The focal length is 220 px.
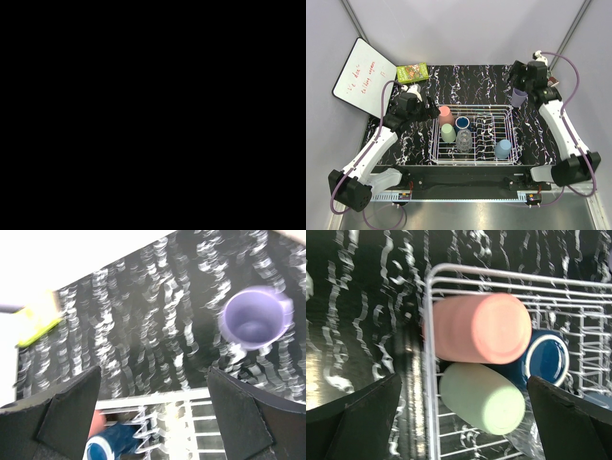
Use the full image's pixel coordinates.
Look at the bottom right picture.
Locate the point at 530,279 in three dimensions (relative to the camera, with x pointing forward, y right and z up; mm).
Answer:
(379, 124, 114)

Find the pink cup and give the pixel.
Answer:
(478, 329)

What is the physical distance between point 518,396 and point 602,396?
276 millimetres

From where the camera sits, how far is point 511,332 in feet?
0.621

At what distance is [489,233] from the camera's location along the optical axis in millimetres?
357

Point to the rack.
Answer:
(428, 383)

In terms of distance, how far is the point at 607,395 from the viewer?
18.97 inches

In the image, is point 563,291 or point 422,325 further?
point 563,291

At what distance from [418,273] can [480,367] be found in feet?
0.520

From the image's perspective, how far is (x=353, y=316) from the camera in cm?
28.3

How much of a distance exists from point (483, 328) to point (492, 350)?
0.064 feet

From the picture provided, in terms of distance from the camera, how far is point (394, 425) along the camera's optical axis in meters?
0.304

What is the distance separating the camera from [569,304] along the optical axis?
0.428m

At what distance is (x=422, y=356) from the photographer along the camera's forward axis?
317mm

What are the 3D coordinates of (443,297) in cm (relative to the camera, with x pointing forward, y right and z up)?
(32.9, -2.2, 6.9)

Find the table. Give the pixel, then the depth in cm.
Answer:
[354,297], 28.3 cm

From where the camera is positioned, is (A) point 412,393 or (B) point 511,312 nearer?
(B) point 511,312

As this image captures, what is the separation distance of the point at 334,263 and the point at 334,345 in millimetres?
99

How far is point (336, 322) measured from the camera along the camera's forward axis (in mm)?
276

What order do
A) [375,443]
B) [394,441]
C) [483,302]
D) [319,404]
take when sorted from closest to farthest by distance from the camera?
1. [375,443]
2. [483,302]
3. [319,404]
4. [394,441]

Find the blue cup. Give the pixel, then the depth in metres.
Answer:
(547, 357), 0.268 metres
